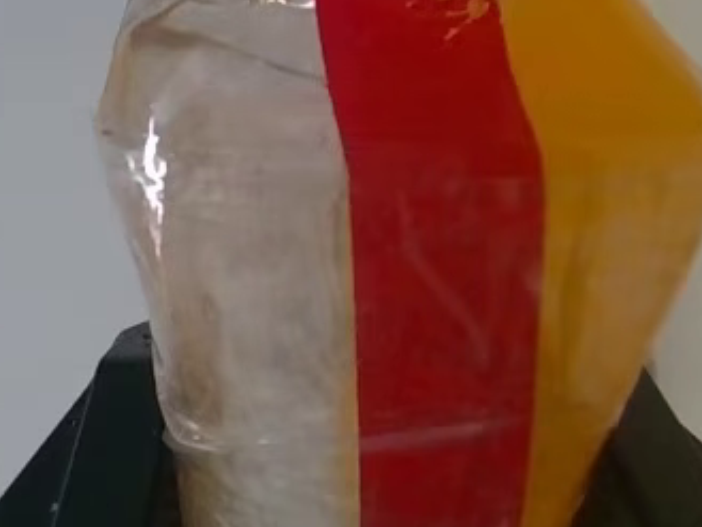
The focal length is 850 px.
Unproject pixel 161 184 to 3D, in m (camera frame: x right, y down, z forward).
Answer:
(-0.014, -0.006, 0.062)

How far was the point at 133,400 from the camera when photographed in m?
0.068

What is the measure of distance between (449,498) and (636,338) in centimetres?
1.9

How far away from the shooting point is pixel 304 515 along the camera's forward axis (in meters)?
0.067

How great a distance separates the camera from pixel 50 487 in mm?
62

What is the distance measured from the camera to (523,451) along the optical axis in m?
0.065

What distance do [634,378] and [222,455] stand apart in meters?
0.033

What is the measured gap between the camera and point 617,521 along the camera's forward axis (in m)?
0.064

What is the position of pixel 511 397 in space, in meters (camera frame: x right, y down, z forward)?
(0.012, 0.010, 0.063)

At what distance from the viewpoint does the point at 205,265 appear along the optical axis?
0.061 metres

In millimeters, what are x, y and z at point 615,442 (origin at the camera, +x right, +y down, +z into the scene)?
(20, 14, 66)

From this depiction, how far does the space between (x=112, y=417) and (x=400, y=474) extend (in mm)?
23

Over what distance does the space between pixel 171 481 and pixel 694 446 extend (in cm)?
4.1

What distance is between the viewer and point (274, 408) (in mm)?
64

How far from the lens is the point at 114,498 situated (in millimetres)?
61

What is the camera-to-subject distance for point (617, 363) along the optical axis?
0.216 feet
